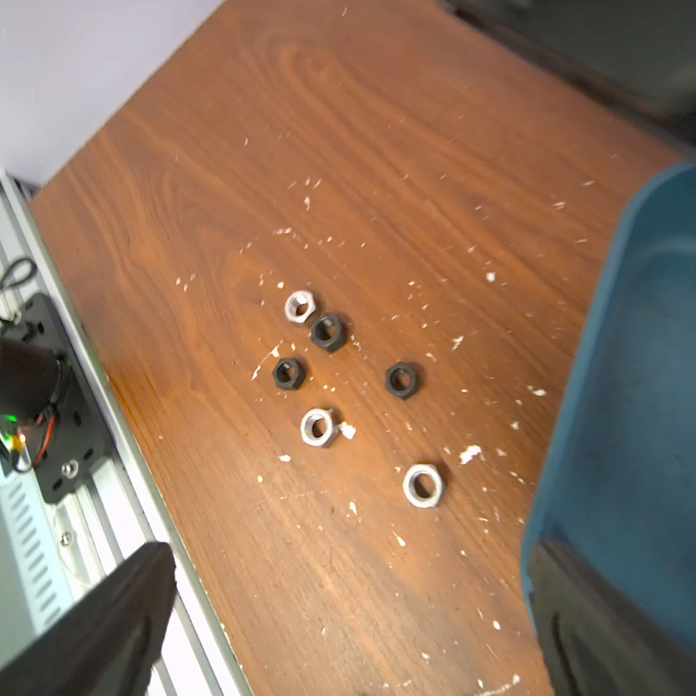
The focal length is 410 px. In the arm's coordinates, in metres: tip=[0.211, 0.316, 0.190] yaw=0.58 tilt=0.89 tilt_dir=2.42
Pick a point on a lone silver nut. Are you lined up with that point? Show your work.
Lone silver nut: pixel (422, 485)
Where the gripper would land if it went straight down: (431, 536)
Offset right in the image ~ -0.003 m
Offset up in the image ~ 0.028 m
Image right, in the arm's axes = (cos(yaw), sin(yaw)) = (cos(0.58), sin(0.58)) = (0.836, 0.548)
Image up, in the arm's axes = (-sin(yaw), cos(yaw)) = (-0.548, 0.836)
Move = offset right * image right + offset up * image up = -0.003 * (0.836, 0.548) + 0.028 * (-0.548, 0.836) = (-0.018, 0.022) m
Target = tip + move = (0.211, 0.316) + (-0.018, 0.022) = (0.193, 0.338) m
Length of the move = sqrt((-0.018)**2 + 0.022**2) = 0.028 m
Lined up (within 0.02 m)? 0.028 >= 0.02, so no
